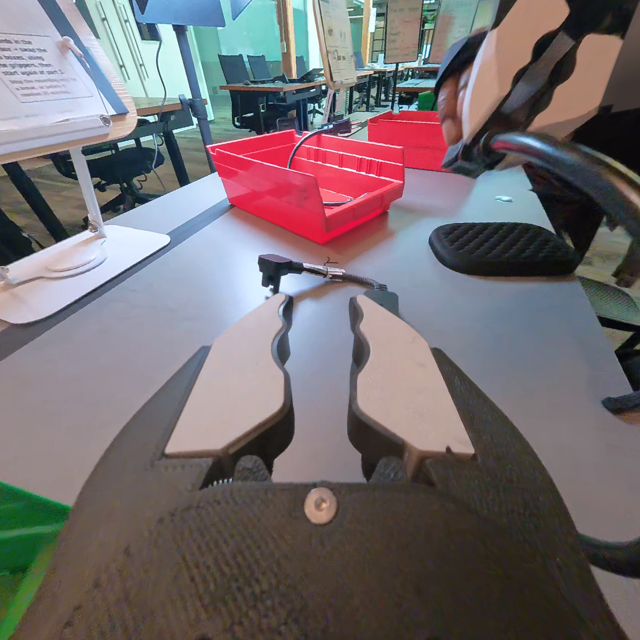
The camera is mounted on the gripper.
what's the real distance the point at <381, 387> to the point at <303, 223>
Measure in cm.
38.8 cm
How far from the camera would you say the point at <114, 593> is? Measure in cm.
4.1 cm
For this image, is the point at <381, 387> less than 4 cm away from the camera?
no
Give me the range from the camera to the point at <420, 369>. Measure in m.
0.085 m
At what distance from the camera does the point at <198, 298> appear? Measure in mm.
340 mm
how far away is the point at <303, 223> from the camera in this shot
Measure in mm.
425 mm
